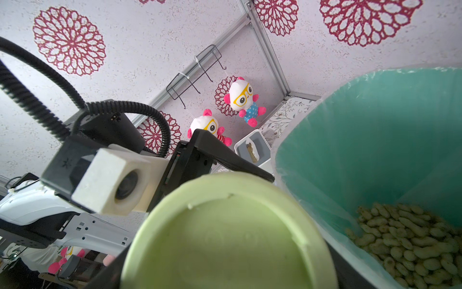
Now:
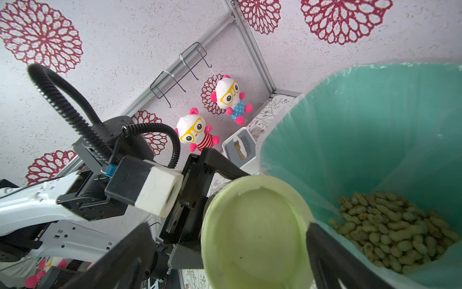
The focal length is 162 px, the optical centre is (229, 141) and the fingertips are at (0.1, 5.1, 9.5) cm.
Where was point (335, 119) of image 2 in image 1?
[356, 125]
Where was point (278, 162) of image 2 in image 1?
[294, 168]
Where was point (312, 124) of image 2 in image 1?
[331, 129]
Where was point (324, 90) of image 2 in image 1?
[344, 94]
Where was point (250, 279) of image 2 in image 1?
out of view
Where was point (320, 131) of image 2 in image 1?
[339, 137]
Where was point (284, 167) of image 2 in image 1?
[299, 173]
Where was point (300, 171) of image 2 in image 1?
[316, 178]
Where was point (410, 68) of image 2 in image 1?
[443, 73]
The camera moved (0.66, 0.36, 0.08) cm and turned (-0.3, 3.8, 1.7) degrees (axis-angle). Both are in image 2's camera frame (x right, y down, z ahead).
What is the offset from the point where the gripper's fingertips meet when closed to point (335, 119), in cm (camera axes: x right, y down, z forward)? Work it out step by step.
Match in image 1: (356, 125)
Lens distortion: small
Without the rotation = (356, 125) rotated by (0.3, -3.8, -1.7) degrees = (339, 121)
Disparity in x = 339 - 335 = 4 px, too small to triangulate
Depth ≈ 27.4 cm
Right of the camera ≈ 18.0 cm
Down from the camera ≈ -3.5 cm
From the fingertips = (right, down, depth) - fingertips = (18.0, -3.5, 27.4) - (0.1, 5.1, 9.5) = (17.9, -8.6, 17.9) cm
Between the fingers? no
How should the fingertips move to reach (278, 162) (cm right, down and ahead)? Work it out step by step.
Match in image 1: (294, 168)
Lens distortion: small
Without the rotation = (294, 168) rotated by (0.3, -3.8, -1.7) degrees = (283, 165)
Disparity in x = 283 - 278 = 5 px, too small to triangulate
Depth ≈ 25.4 cm
Right of the camera ≈ 7.8 cm
Down from the camera ≈ 3.1 cm
From the fingertips = (right, down, depth) - fingertips = (7.8, 3.1, 25.4) - (0.1, 5.1, 9.5) = (7.7, -2.0, 15.9) cm
Between the fingers? no
